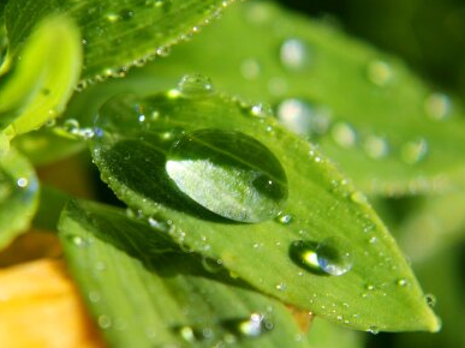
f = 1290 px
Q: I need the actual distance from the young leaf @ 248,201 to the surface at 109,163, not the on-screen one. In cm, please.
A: 0.9 cm
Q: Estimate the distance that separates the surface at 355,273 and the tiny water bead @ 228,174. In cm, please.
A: 1.0 cm
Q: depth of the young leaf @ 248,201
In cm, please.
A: 7.8 cm
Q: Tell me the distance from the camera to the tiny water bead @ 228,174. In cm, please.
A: 7.9 cm
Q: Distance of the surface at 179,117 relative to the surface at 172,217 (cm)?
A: 0.8 cm
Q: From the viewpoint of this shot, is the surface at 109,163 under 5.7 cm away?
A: no
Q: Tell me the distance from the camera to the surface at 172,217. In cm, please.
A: 7.6 cm
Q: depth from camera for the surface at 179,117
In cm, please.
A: 8.1 cm
